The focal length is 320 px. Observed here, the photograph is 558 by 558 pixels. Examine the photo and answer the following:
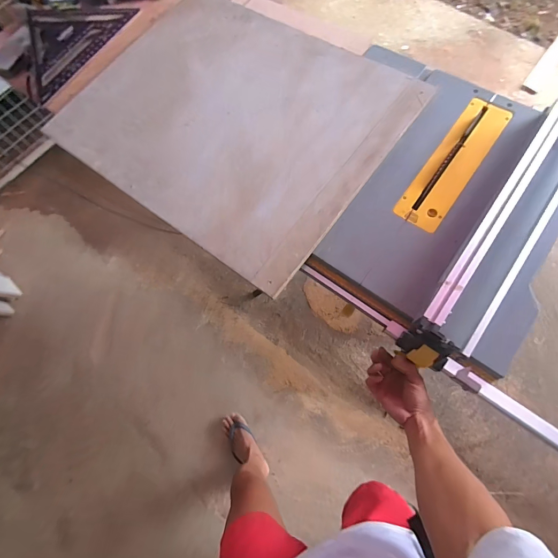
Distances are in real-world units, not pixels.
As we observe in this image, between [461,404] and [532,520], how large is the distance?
44.4 centimetres

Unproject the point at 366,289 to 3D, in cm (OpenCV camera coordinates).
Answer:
(17.1, 1.9, 61.8)

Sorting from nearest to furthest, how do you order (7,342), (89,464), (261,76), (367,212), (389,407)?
1. (389,407)
2. (367,212)
3. (261,76)
4. (89,464)
5. (7,342)

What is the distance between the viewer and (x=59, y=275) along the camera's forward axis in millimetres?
1623

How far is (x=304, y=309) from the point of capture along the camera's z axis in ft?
4.946

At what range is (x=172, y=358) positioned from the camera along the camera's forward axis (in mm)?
1419

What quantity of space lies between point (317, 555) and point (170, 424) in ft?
3.271

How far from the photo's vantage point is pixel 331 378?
56.59 inches

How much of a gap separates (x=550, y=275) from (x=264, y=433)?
144.1 centimetres

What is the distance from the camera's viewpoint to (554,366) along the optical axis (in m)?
1.349

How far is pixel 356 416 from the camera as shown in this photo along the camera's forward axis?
1.369 m

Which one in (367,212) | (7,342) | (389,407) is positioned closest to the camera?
(389,407)

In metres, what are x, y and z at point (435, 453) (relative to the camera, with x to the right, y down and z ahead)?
(0.229, 0.255, 0.472)

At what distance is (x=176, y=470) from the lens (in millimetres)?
1305

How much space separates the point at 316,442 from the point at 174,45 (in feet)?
4.543

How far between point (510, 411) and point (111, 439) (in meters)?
1.394

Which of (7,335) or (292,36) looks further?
(7,335)

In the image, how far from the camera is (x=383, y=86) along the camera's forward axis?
726 millimetres

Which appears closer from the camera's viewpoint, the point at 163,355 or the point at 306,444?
the point at 306,444

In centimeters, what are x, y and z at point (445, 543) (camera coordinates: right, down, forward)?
(18.7, 29.6, 36.3)

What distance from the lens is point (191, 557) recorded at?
1.218 meters

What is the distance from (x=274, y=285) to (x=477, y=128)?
0.577 m

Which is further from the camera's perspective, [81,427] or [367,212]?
[81,427]
